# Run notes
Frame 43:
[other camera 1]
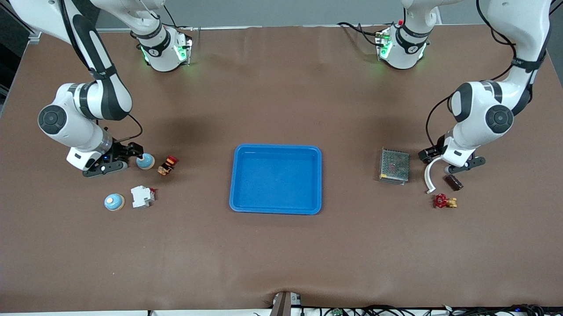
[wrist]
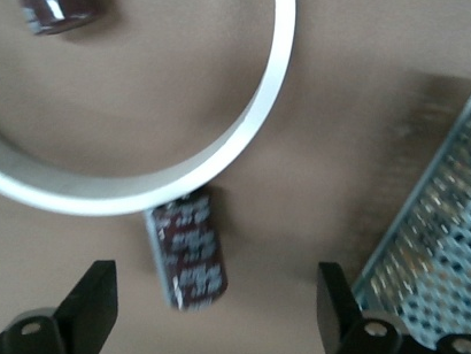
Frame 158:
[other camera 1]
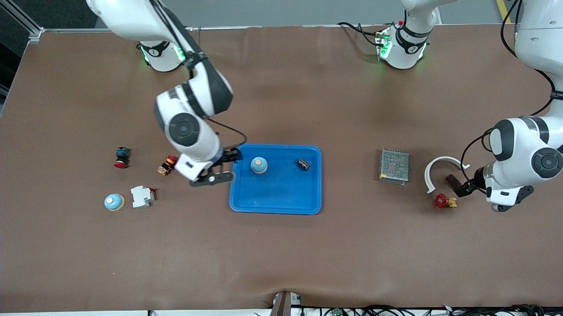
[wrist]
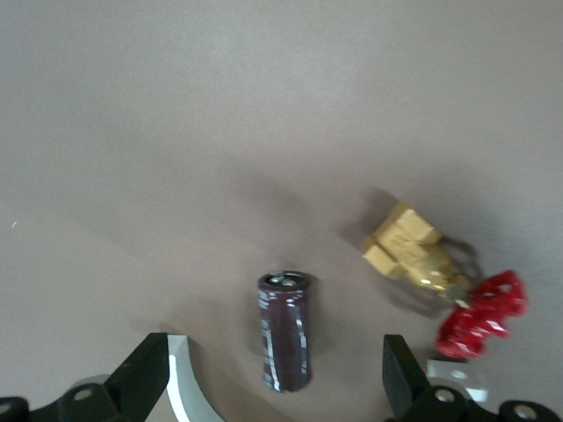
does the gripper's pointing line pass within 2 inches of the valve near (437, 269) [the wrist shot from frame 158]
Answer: No
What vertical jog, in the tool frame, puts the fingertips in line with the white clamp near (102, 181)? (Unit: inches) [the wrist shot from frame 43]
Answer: Move 1.3 inches up.
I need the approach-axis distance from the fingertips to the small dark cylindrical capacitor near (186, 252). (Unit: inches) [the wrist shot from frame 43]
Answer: Estimated 0.9 inches.
